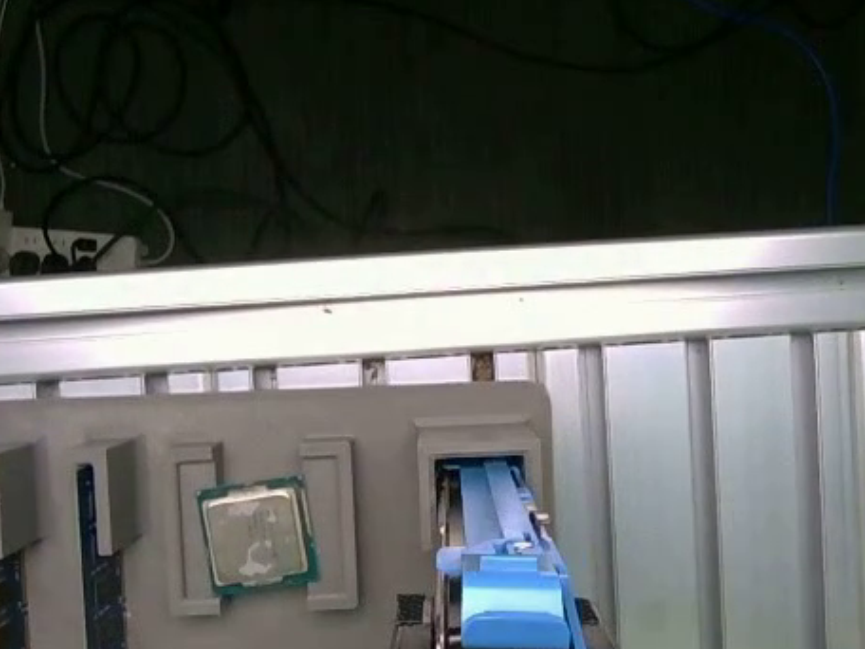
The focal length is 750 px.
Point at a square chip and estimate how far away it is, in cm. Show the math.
Pixel: (257, 522)
Edge pixels: (207, 543), (308, 527)
Size in the image = sqrt((308 - 207)^2 + (543 - 527)^2) = 102 px
Physical size: about 3.5 cm
Depth = focal length * physical size / size in the image = 750 * 3.5 / 102 = 25.7 cm
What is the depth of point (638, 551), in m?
0.281
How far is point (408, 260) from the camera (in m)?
0.274
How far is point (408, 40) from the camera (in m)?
1.110
